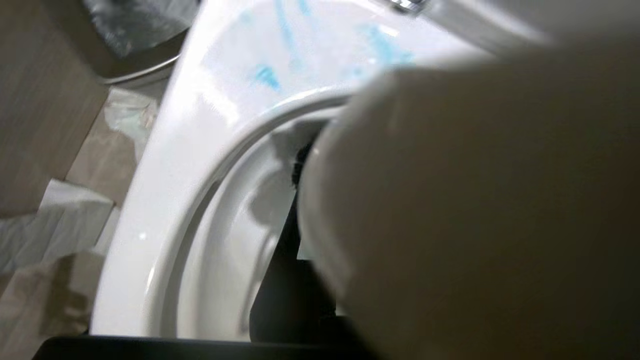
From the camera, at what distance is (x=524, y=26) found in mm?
204

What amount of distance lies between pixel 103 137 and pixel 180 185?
0.508 m

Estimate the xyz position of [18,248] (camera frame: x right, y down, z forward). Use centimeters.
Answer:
(-47.0, 10.6, 49.3)

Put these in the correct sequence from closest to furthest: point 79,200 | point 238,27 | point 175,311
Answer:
point 238,27, point 175,311, point 79,200

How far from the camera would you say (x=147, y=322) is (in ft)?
0.781

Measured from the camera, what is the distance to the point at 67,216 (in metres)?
0.563

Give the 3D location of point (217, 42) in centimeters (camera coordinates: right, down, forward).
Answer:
(-7.2, -9.7, 22.3)

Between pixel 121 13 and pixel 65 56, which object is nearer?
pixel 121 13

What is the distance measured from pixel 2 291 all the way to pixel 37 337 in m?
0.121

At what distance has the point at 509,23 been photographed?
20.8 cm

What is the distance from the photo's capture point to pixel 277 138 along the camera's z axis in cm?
31.6

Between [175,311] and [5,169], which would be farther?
[5,169]

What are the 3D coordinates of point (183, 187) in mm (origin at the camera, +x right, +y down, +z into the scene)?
(-99, 5, 230)

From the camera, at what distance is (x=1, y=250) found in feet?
1.521

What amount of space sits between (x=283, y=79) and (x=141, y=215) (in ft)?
0.465

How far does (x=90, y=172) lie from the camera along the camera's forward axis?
619mm

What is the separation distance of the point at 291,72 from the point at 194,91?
70 millimetres

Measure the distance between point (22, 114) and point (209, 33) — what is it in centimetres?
44.0

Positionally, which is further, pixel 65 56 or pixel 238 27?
pixel 65 56

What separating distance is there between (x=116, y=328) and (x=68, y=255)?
0.577 meters

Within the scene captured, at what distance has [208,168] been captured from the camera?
23.0cm

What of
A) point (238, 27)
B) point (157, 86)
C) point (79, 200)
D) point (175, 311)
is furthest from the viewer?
point (79, 200)

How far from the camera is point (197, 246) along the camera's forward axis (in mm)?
302
